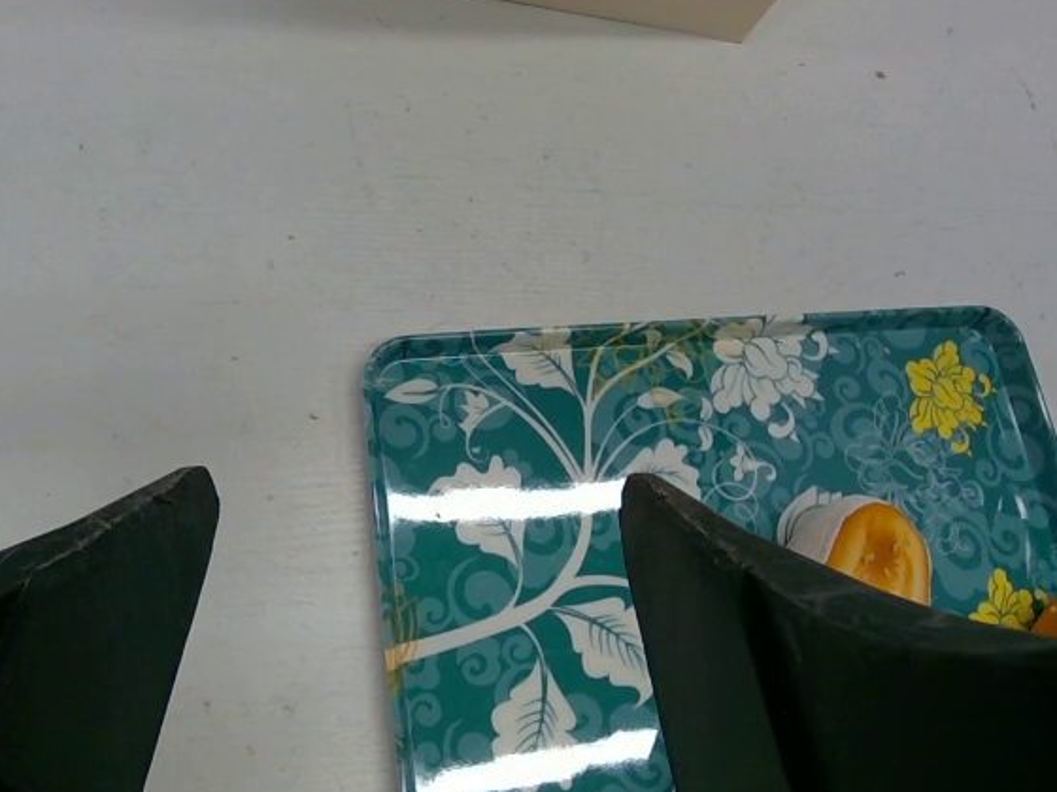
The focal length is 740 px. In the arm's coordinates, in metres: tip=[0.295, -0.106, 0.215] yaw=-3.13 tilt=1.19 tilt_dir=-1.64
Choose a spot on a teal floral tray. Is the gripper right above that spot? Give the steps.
Teal floral tray: pixel (506, 436)
Where the gripper would land: (347, 569)
Gap right in the picture ≈ 0.075 m
Gap up in the picture ≈ 0.065 m
Picture right, in the arm's axes = (cos(yaw), sin(yaw)) = (cos(-3.13), sin(-3.13)) = (-1.000, -0.012)
Picture up, in the arm's axes = (-sin(yaw), cos(yaw)) = (0.012, -1.000)
Move = gap right × picture right + gap up × picture up = 0.075 × (-1.000, -0.012) + 0.065 × (0.012, -1.000) = (-0.074, -0.066) m
New position = tip + move = (0.295, -0.106) + (-0.074, -0.066) = (0.221, -0.172) m
Length of the move = √((-0.074)² + (-0.066)²) = 0.099 m
Lined up (within 0.02 m)? 0.099 ≥ 0.02, so no
